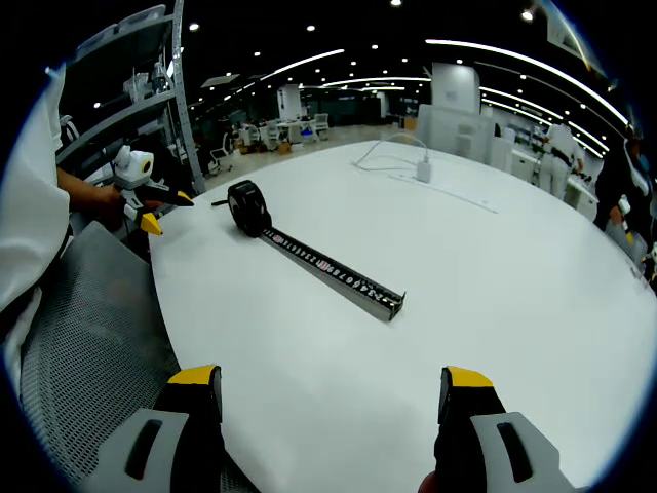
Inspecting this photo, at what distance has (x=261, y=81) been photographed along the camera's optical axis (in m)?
3.82

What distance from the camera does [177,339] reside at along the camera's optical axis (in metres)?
0.18

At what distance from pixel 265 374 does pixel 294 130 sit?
441.0 cm

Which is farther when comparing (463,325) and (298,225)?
(298,225)

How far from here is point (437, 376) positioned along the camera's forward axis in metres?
0.15

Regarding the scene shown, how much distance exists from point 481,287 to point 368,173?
431 millimetres

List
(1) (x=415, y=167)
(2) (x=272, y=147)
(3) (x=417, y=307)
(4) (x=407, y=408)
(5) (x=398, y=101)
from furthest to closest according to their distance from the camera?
(5) (x=398, y=101)
(2) (x=272, y=147)
(1) (x=415, y=167)
(3) (x=417, y=307)
(4) (x=407, y=408)

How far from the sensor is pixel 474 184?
50.2 centimetres

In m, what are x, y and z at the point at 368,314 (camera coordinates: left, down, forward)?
(-0.036, 0.053, 0.205)

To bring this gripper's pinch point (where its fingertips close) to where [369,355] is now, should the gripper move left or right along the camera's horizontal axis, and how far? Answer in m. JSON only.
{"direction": "right", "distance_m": 0.028}

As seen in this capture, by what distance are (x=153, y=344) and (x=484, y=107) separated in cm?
627.2

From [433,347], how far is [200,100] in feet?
19.42

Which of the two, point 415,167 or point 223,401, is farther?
point 415,167

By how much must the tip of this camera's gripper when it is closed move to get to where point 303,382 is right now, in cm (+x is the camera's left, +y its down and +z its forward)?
(2.6, 3.7, 3.0)

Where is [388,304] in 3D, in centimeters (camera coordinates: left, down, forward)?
(-5.4, 4.1, 19.8)

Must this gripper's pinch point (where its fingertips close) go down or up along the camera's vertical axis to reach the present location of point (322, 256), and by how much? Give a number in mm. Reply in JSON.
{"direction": "up", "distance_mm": 67}

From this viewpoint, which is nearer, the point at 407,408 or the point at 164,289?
the point at 407,408

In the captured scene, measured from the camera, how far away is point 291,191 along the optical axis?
0.46 metres

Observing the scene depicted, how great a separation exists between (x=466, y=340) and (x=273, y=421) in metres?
0.18

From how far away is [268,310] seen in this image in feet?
0.71

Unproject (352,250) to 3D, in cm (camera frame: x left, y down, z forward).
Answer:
(-2.8, -1.4, 28.6)

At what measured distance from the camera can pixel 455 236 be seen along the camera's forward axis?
301 millimetres

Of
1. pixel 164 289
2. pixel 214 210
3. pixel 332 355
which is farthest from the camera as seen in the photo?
pixel 214 210

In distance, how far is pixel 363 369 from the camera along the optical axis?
0.533ft

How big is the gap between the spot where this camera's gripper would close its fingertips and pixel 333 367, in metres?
0.05

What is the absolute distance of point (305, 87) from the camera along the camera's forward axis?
4.19 meters

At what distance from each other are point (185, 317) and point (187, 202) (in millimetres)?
252
